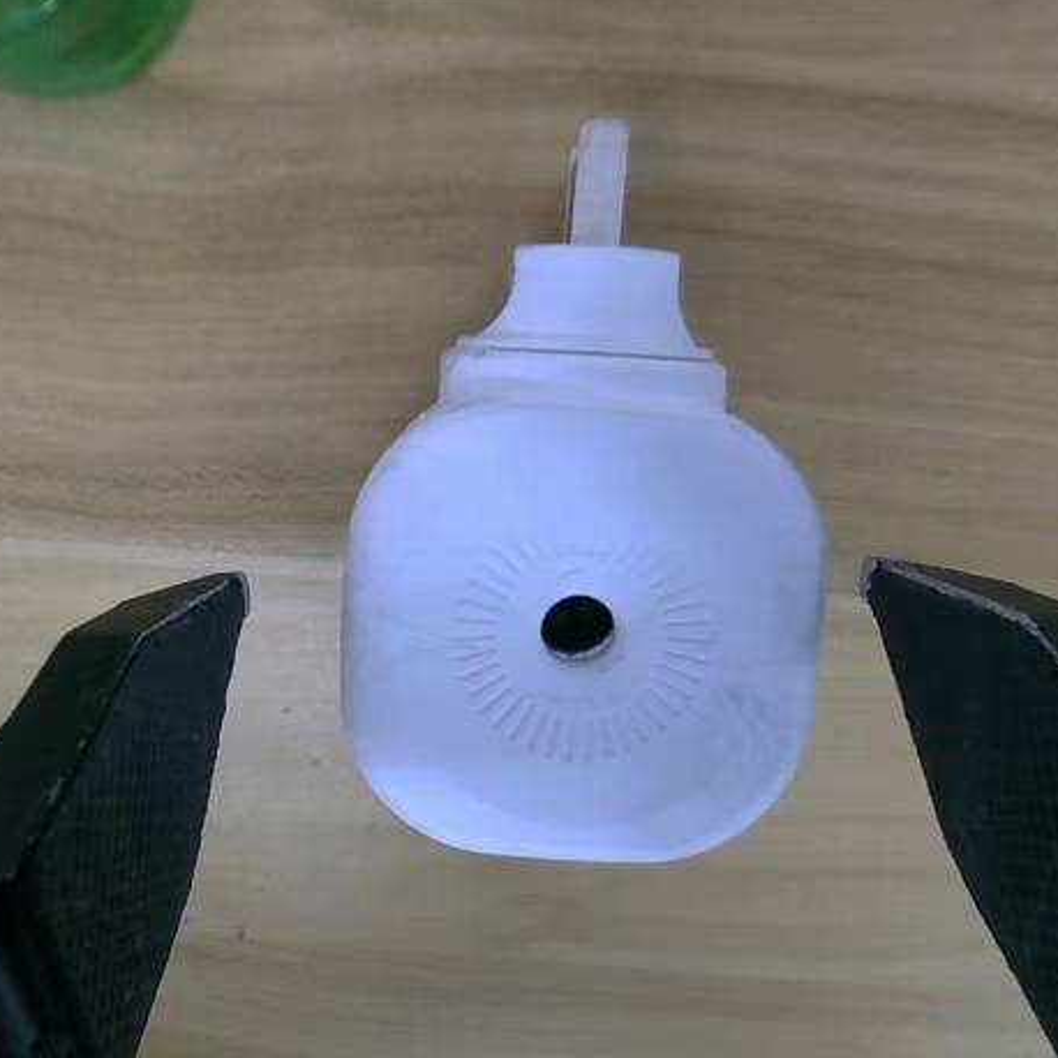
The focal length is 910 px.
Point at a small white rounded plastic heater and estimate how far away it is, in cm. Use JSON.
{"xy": [587, 574], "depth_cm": 8.9}
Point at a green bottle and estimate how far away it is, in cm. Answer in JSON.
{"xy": [38, 19], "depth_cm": 10.3}
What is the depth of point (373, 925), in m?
0.143
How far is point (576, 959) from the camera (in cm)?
14.3
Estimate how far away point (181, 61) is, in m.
0.118
